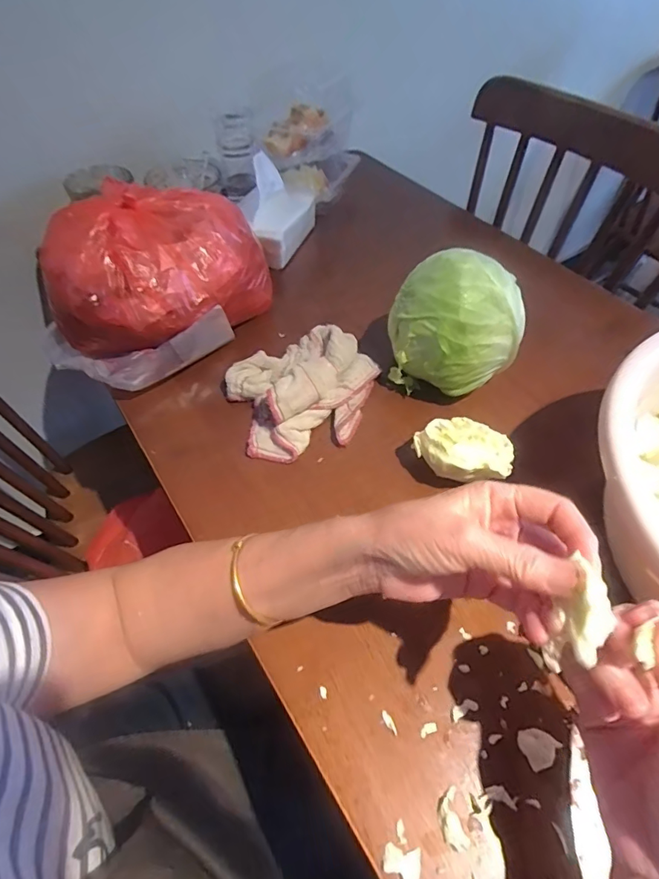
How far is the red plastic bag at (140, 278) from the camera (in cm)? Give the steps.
Edges: (39, 268), (269, 268)
Real size ≈ 25.3 cm
Size in pixels = 269 - 39 = 230 px
Focal length ≈ 460 px
Distance = focal length · real size / size in pixels = 460 · 25.3 / 230 = 50.6 cm
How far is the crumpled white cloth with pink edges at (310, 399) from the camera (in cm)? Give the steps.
Edges: (252, 420), (380, 372)
Real size ≈ 14.2 cm
Size in pixels = √((380 - 252)² + (420 - 372)²) = 137 px
Distance = focal length · real size / size in pixels = 460 · 14.2 / 137 = 47.7 cm
